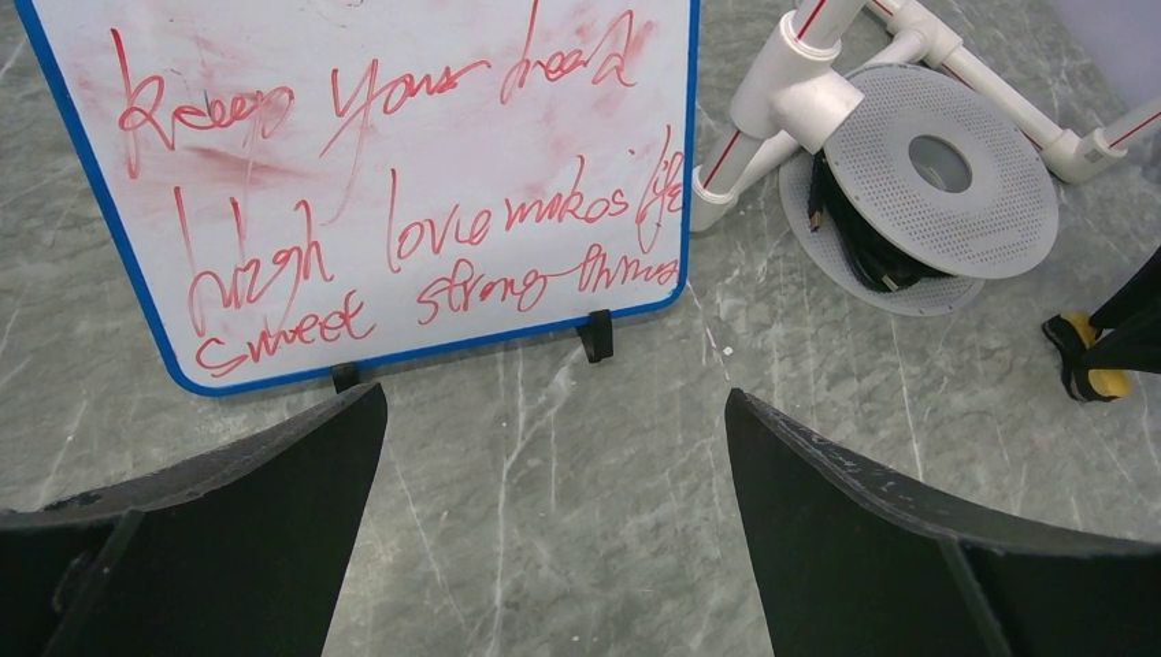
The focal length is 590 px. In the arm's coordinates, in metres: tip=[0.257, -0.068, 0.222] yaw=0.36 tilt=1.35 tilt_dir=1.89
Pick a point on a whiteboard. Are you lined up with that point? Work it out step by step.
Whiteboard: at (389, 174)
Where the gripper would land if lowered vertically: (490, 522)
Error right in the picture ≈ -0.071 m
Error up in the picture ≈ 0.150 m
Picture right, in the arm's axes = (cos(yaw), sin(yaw)) = (cos(0.36), sin(0.36)) = (0.936, 0.352)
Picture up, in the arm's axes = (-sin(yaw), cos(yaw)) = (-0.352, 0.936)
Move = error right × picture right + error up × picture up = -0.071 × (0.936, 0.352) + 0.150 × (-0.352, 0.936) = (-0.119, 0.115) m
Target = tip + move = (0.257, -0.068) + (-0.119, 0.115) = (0.138, 0.047) m
Length of the move = √((-0.119)² + 0.115²) = 0.165 m
Lined up (within 0.02 m)? 0.165 ≥ 0.02, so no
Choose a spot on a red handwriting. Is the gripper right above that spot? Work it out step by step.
Red handwriting: at (263, 108)
Where the gripper would land if lowered vertically: (490, 522)
Error right in the picture ≈ -0.125 m
Error up in the picture ≈ 0.156 m
Picture right, in the arm's axes = (cos(yaw), sin(yaw)) = (cos(0.36), sin(0.36)) = (0.936, 0.352)
Picture up, in the arm's axes = (-sin(yaw), cos(yaw)) = (-0.352, 0.936)
Move = error right × picture right + error up × picture up = -0.125 × (0.936, 0.352) + 0.156 × (-0.352, 0.936) = (-0.172, 0.102) m
Target = tip + move = (0.257, -0.068) + (-0.172, 0.102) = (0.085, 0.034) m
Length of the move = √((-0.172)² + 0.102²) = 0.200 m
Lined up (within 0.02 m)? 0.200 ≥ 0.02, so no
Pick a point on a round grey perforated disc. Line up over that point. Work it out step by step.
Round grey perforated disc: at (941, 174)
Where the gripper would land if lowered vertically: (490, 522)
Error right in the picture ≈ 0.316 m
Error up in the picture ≈ 0.257 m
Picture right, in the arm's axes = (cos(yaw), sin(yaw)) = (cos(0.36), sin(0.36)) = (0.936, 0.352)
Picture up, in the arm's axes = (-sin(yaw), cos(yaw)) = (-0.352, 0.936)
Move = error right × picture right + error up × picture up = 0.316 × (0.936, 0.352) + 0.257 × (-0.352, 0.936) = (0.205, 0.352) m
Target = tip + move = (0.257, -0.068) + (0.205, 0.352) = (0.462, 0.284) m
Length of the move = √(0.205² + 0.352²) = 0.407 m
Lined up already (within 0.02 m)? 0.407 ≥ 0.02, so no
